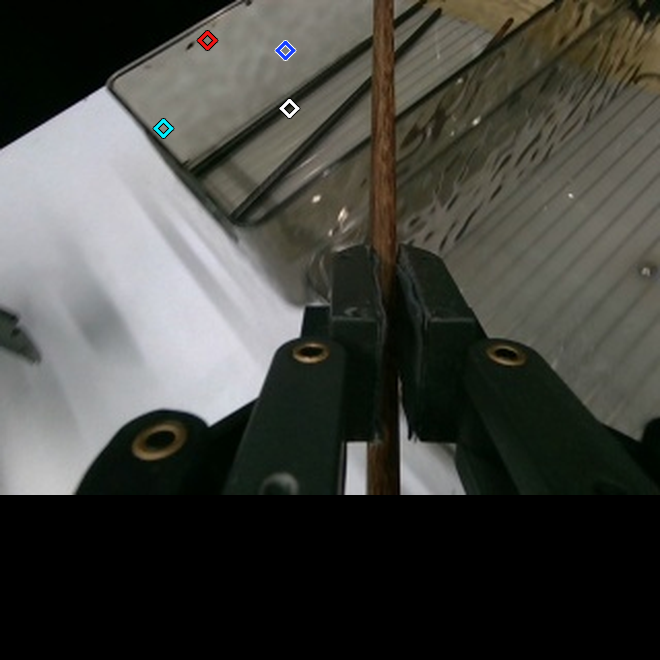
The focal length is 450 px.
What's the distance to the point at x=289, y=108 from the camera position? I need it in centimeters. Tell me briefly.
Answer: 32.4 centimetres from the camera.
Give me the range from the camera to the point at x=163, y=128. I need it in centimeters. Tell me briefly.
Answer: The camera is 29.2 centimetres from the point at x=163, y=128.
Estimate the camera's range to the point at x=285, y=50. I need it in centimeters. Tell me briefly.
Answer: Close to 31.5 centimetres.
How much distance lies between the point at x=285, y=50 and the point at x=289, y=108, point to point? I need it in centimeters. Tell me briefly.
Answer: Just about 3.9 centimetres.
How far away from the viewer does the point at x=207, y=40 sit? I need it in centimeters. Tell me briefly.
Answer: 27.7 centimetres, roughly.
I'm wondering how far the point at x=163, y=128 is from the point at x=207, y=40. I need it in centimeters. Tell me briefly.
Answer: Close to 6.2 centimetres.
